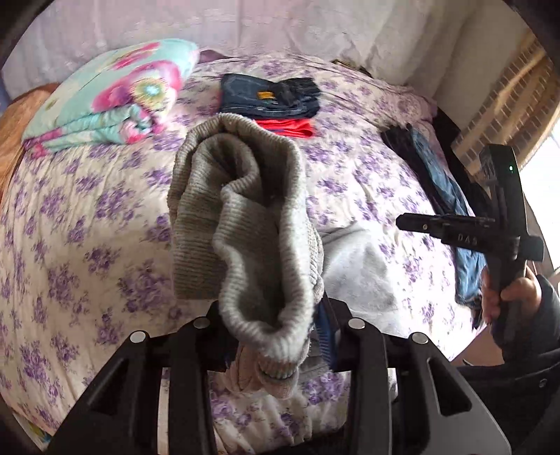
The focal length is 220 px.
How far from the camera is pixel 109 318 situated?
0.622 feet

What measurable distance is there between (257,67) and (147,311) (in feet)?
2.308

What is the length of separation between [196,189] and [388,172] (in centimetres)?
54.4

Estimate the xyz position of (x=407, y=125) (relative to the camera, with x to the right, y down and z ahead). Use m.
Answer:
(0.460, -0.374, 0.598)

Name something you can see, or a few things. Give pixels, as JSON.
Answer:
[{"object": "floral bedspread", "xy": [87, 217]}]

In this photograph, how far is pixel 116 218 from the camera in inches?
10.10

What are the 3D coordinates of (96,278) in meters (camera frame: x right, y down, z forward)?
(-0.246, 0.065, 0.208)

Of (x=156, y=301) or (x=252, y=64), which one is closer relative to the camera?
(x=156, y=301)

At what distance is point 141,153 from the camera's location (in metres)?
0.322

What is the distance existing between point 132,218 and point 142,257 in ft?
0.222

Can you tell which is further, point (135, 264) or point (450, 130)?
point (450, 130)

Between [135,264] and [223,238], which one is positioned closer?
[223,238]

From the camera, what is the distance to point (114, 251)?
0.770 feet

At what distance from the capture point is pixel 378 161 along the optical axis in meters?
0.512

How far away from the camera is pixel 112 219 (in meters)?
0.254

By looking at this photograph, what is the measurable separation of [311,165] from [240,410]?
43.4cm

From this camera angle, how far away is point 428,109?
64.6cm

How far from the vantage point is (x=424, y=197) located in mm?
504
